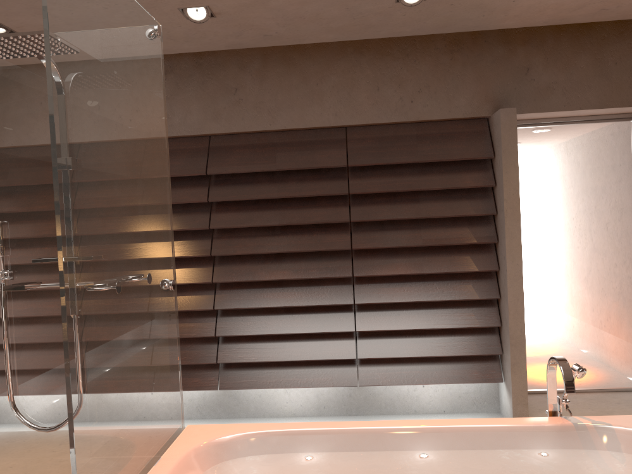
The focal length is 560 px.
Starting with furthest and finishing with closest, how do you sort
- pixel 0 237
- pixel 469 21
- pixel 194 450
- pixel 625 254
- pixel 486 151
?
pixel 625 254 > pixel 486 151 > pixel 469 21 > pixel 0 237 > pixel 194 450

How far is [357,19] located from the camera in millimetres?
3259

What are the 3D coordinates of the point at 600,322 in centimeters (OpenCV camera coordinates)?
(207, 62, 408)

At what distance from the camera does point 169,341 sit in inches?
89.7

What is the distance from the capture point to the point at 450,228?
151 inches

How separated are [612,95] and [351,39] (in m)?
1.79

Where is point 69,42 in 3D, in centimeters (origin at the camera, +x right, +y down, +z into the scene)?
(-69, -55, 158)

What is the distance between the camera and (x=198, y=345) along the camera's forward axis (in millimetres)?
4005

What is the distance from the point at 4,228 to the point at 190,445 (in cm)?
123

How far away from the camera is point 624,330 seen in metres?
4.06

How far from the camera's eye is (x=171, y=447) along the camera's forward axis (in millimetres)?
2159

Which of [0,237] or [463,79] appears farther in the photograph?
[463,79]

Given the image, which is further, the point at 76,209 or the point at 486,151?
the point at 486,151

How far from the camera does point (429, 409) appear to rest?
4.01 meters

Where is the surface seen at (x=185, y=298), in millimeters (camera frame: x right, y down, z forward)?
(-925, 435, 3980)

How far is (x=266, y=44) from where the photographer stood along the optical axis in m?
3.62

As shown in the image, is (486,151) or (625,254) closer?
(486,151)

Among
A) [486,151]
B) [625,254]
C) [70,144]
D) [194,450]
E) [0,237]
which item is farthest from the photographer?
[625,254]

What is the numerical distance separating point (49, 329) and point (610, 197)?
372cm

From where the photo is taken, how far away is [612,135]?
4.03 m

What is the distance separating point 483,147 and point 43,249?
2758 mm

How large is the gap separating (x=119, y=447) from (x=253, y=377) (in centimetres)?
221

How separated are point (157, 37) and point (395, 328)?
95.2 inches
